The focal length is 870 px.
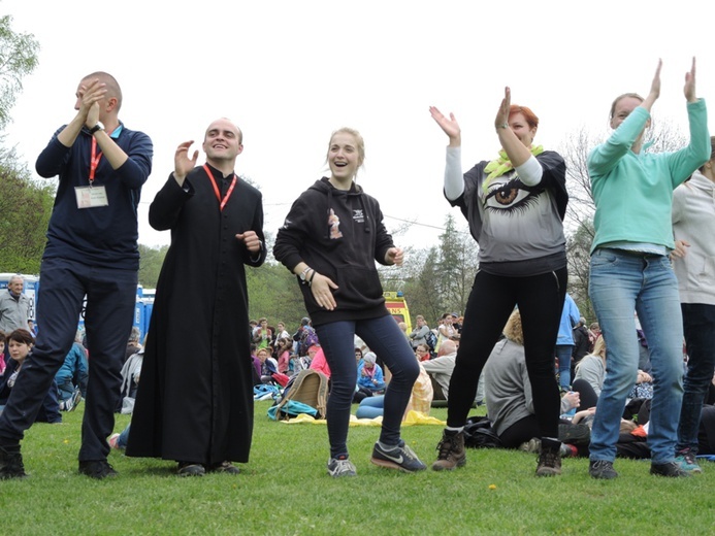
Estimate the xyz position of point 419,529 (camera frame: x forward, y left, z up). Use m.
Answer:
(3.78, -0.27, -1.14)

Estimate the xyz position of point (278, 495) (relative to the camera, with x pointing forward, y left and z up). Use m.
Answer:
(4.57, 0.42, -1.20)

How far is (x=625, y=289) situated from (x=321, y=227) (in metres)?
1.89

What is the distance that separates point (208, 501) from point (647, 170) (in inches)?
128

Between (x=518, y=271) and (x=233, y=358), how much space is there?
1942 mm

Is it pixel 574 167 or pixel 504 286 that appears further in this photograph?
pixel 574 167

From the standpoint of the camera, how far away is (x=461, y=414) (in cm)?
554

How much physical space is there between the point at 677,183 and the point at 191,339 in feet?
10.6

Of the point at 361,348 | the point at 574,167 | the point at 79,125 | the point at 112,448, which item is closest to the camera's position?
the point at 79,125

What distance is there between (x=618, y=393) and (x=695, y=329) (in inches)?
35.0

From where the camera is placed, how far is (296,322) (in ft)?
194

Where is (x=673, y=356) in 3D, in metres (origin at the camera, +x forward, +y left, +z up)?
(5.18, -1.89, -0.53)

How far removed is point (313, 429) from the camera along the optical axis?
9898 mm

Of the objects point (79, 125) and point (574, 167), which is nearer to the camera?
point (79, 125)

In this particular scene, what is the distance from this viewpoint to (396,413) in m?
5.53

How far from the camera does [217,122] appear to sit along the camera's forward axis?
5.88m

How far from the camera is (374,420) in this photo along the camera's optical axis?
1076cm

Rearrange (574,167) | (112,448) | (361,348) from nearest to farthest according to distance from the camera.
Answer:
(112,448) → (361,348) → (574,167)

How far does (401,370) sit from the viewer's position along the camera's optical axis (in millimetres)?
5504

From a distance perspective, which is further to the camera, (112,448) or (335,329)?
(112,448)

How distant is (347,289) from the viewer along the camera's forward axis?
5.35 metres

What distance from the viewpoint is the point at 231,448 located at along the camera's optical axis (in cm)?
566

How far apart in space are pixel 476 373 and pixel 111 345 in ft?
7.53
